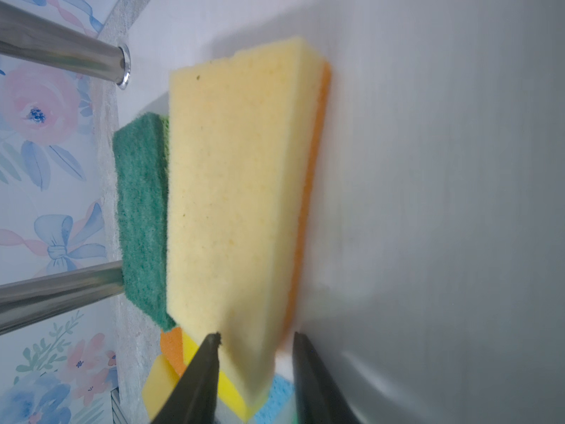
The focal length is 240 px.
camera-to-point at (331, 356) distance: 9.1 cm
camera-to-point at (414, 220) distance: 7.1 cm
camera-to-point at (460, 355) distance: 6.8 cm
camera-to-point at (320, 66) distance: 7.3 cm
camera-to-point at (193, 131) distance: 9.5 cm
